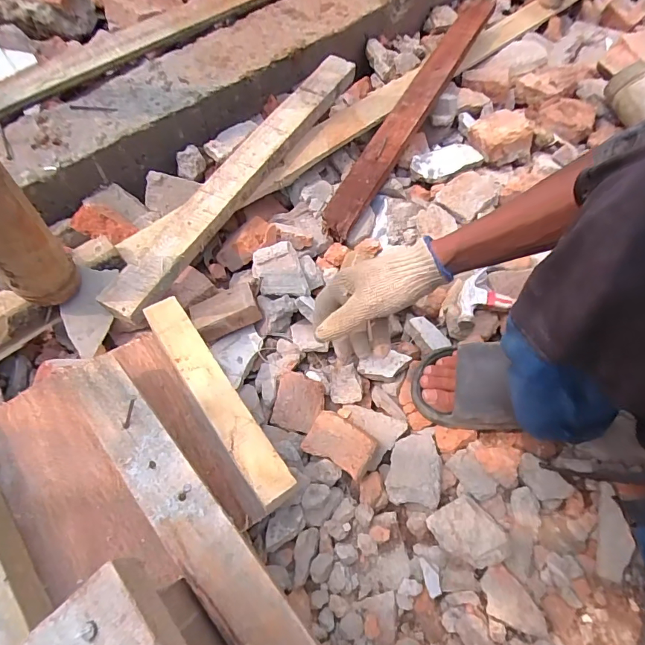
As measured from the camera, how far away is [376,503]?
1.737 ft

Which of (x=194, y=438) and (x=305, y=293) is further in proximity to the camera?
(x=305, y=293)

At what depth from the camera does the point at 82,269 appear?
577mm

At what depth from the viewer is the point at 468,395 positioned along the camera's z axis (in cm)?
53.0

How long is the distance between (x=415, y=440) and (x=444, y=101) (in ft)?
2.070

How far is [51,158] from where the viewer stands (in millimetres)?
648

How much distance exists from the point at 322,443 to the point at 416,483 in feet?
0.414

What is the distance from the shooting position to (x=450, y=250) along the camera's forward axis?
41.0cm

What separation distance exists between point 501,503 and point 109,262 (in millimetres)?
604

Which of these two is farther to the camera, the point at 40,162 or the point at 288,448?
the point at 40,162

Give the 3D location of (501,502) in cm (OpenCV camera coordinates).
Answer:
(21.9, 22.0, 52.3)

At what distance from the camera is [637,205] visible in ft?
0.604

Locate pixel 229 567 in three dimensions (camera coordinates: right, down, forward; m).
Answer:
(-0.084, 0.221, 0.384)

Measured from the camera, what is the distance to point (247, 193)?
673 millimetres

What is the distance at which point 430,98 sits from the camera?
31.04 inches

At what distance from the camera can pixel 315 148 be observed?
746mm

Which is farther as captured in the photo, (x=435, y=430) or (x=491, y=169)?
(x=491, y=169)

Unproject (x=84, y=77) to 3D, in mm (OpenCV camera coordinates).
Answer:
(-402, -414, 722)

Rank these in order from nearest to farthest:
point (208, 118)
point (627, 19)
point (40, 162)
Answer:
point (40, 162)
point (208, 118)
point (627, 19)

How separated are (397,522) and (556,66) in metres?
0.963

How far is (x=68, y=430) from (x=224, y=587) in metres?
0.257

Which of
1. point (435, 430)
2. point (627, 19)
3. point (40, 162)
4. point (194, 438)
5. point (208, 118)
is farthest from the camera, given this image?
point (627, 19)

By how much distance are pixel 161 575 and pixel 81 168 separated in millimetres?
583
